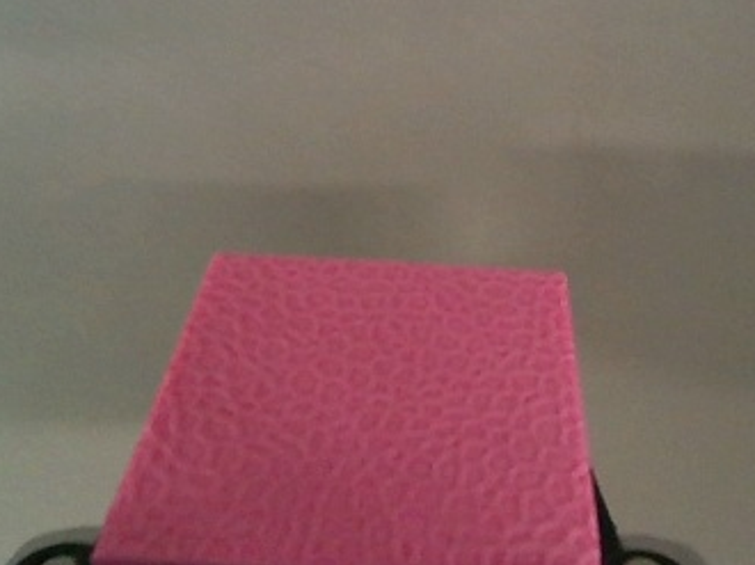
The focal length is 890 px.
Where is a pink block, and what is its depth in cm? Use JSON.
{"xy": [351, 524], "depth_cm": 10.4}
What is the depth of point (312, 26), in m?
0.21
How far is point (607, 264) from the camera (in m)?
0.23
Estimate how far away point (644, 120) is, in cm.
20.8
